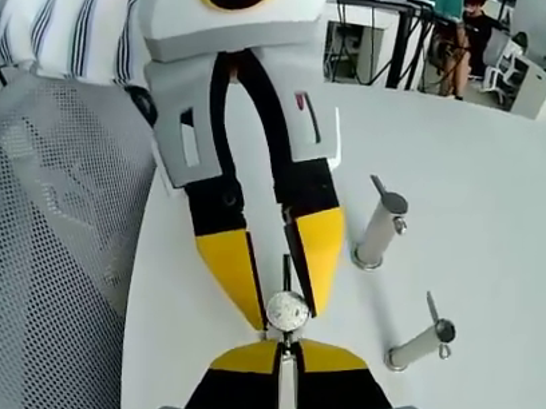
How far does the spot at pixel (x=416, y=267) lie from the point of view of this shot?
8.2 in
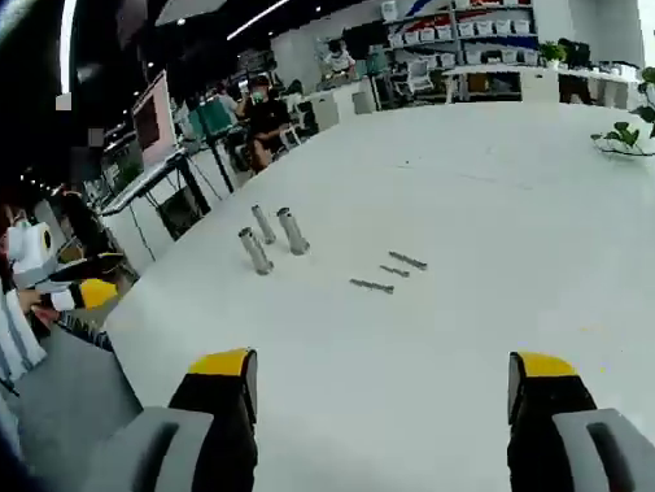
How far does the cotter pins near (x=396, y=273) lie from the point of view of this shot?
12.0 in
